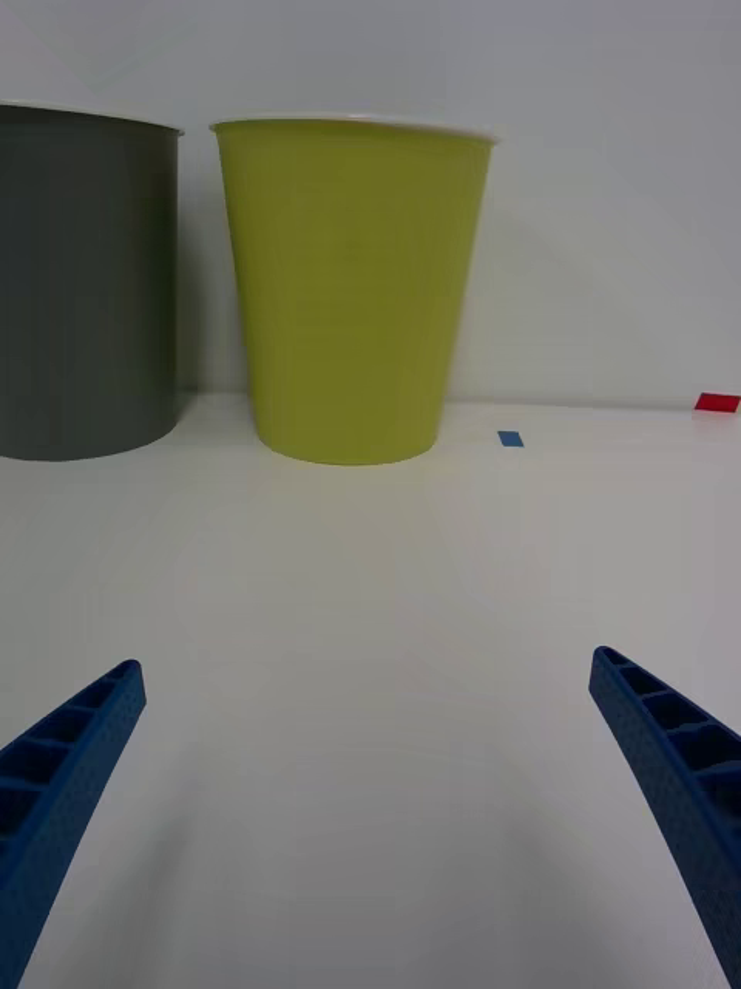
**Confirm or deny: the light green bin near (351, 269) is wider than 90mm.
A. Yes
B. No**
A

